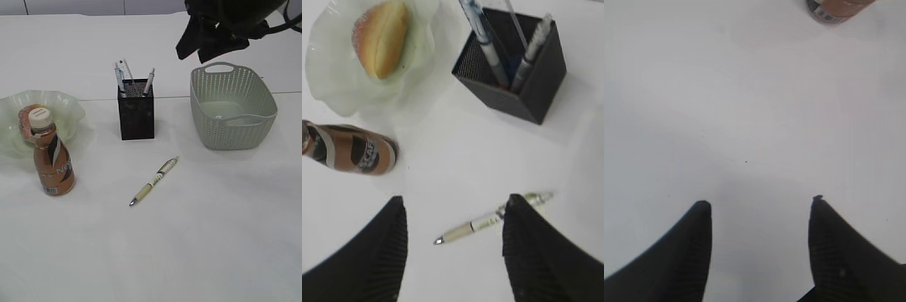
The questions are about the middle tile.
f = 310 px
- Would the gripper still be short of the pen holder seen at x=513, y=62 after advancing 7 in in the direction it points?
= Yes
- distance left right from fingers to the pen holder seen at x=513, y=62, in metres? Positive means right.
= 0.076
